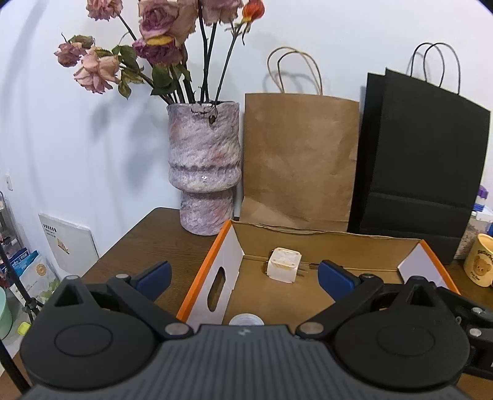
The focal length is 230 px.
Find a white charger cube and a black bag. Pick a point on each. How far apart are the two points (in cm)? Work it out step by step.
White charger cube: pixel (283, 263), depth ≈ 31.4 cm
Black bag: pixel (423, 136), depth ≈ 26.9 cm
Difference in the image plane ≈ 29.6 cm
Depth difference = 31.4 - 26.9 = 4.5 cm
Straight-line distance = √(difference in the image plane² + depth difference²) = √(29.6² + 4.5²) = 29.9 cm
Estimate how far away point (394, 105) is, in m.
0.267
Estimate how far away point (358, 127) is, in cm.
34.4
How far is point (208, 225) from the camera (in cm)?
41.7
